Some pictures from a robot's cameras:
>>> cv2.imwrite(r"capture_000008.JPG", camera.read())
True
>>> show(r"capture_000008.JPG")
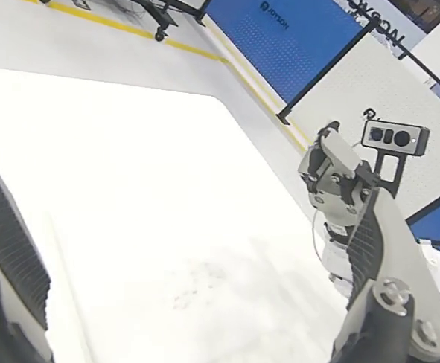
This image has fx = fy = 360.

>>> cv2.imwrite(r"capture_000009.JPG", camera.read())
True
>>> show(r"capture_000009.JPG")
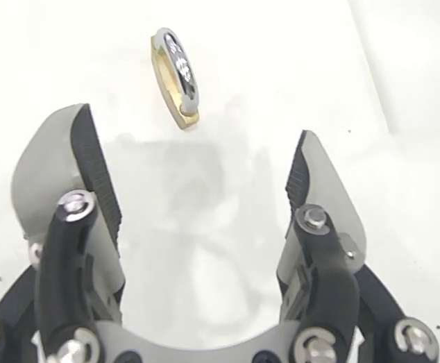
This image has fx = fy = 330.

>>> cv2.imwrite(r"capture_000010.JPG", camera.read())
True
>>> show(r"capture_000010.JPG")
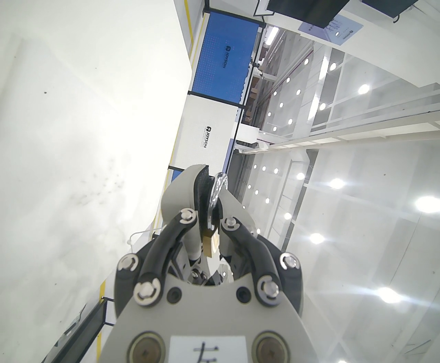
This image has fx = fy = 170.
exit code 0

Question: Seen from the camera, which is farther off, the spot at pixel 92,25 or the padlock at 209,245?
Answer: the spot at pixel 92,25

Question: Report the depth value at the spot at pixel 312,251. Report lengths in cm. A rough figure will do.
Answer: 431 cm

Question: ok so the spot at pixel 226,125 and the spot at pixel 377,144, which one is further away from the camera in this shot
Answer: the spot at pixel 377,144

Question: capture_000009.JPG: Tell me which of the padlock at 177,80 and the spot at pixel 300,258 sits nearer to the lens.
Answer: the spot at pixel 300,258

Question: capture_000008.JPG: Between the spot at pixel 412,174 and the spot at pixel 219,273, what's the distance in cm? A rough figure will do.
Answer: 283 cm

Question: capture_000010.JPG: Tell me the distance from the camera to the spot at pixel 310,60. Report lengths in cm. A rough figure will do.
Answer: 468 cm

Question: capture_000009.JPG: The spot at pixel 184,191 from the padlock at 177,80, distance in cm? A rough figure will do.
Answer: 7 cm

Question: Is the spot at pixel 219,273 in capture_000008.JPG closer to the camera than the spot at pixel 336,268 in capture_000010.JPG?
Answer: yes

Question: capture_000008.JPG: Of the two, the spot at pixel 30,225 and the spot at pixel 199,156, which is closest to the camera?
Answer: the spot at pixel 30,225

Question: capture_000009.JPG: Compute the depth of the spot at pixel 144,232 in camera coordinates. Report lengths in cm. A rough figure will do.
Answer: 19 cm

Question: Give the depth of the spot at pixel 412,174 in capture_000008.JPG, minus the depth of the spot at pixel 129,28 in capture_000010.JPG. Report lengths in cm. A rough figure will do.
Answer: 266 cm

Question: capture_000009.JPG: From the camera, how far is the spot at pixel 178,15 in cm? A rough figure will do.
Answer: 18 cm

